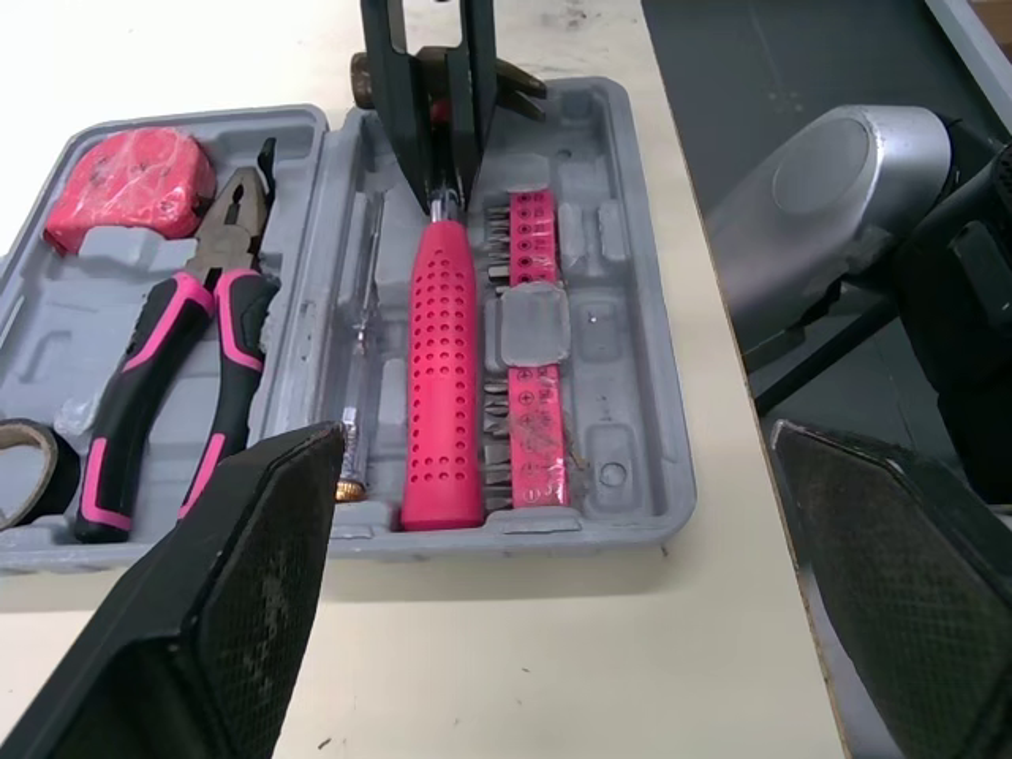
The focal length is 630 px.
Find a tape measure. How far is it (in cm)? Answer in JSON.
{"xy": [136, 166], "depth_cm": 26.1}
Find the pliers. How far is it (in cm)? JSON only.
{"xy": [173, 364], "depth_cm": 21.8}
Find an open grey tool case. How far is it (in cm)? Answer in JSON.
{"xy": [617, 334], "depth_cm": 21.1}
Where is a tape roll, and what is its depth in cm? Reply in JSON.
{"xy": [32, 457], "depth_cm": 20.6}
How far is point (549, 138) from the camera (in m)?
0.26
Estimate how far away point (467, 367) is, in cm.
19.6
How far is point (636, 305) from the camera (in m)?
0.21
